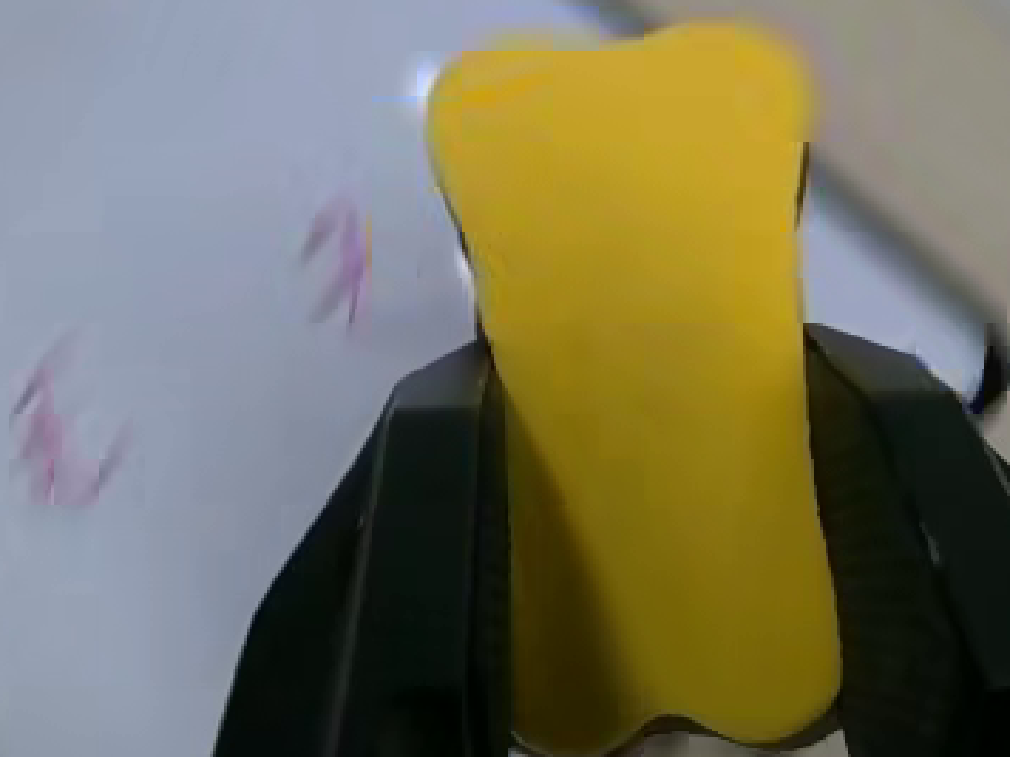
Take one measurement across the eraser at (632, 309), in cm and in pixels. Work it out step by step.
True span ≈ 5.8 cm
Edges: (614, 44), (663, 729)
Span in the image = √((663 − 614)² + (729 − 44)²) = 687 px
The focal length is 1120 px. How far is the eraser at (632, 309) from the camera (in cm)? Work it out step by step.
Distance from the camera = focal length × true span / span in the image = 1120 × 5.8 / 687 = 9.5 cm
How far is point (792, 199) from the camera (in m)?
0.096
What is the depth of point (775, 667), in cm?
8.5
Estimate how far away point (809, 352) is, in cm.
9.4
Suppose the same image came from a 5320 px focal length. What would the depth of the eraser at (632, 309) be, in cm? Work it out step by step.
Distance from the camera = focal length × true span / span in the image = 5320 × 5.8 / 687 = 44.9 cm
